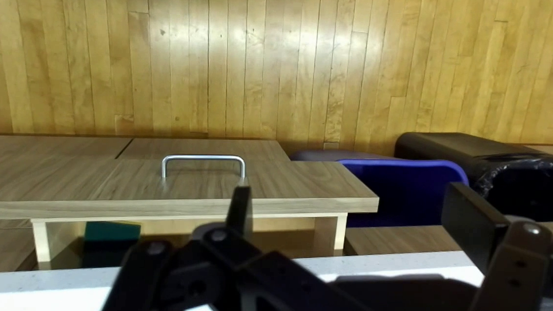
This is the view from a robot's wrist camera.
depth of pixel (192, 45):
42.4 in.
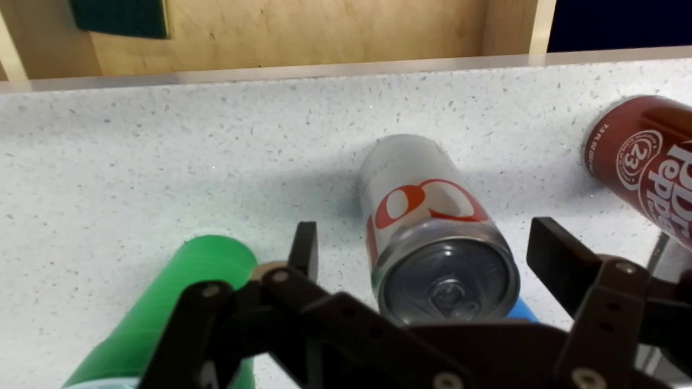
depth of the can at (421, 199):
6.6 in.
